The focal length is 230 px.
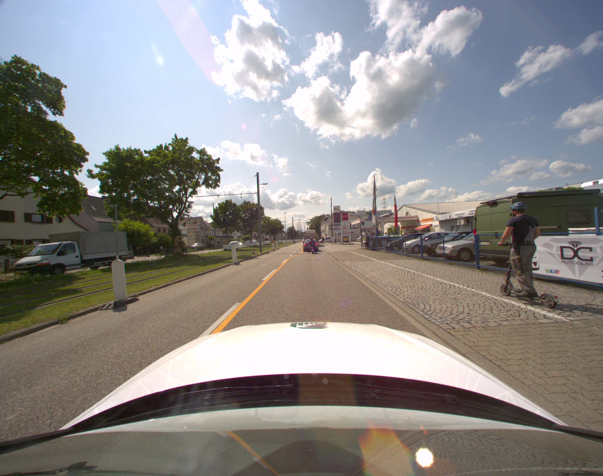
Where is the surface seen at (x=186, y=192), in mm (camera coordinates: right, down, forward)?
(-14452, -5256, 27370)

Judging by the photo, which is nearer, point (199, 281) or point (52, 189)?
point (199, 281)

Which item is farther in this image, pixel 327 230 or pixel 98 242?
pixel 327 230

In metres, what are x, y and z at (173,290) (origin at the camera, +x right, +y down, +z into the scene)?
(-4.37, 1.75, 7.44)

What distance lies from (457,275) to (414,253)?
8.40m

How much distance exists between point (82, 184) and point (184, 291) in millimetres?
14354

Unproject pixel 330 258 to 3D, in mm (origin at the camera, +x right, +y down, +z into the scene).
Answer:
(1818, 1612, 16628)

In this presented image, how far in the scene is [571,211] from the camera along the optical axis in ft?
25.1

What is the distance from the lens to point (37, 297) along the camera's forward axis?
775 cm

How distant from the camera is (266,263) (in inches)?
573

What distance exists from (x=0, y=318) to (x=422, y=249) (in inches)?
678

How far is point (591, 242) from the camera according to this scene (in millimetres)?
4913

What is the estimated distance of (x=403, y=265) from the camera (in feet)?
34.0

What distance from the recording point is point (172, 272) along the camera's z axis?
42.3ft

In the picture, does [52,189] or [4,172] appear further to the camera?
[52,189]

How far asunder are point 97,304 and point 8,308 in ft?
9.54

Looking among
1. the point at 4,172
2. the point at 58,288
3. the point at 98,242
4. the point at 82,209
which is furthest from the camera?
the point at 98,242

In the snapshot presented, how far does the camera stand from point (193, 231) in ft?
218

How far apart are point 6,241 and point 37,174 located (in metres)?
21.4

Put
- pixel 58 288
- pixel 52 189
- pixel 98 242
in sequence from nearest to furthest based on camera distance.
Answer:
pixel 58 288, pixel 52 189, pixel 98 242

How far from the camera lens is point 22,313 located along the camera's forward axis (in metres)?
5.70

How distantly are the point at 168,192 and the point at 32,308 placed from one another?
20.9 m

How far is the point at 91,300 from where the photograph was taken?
6.44m
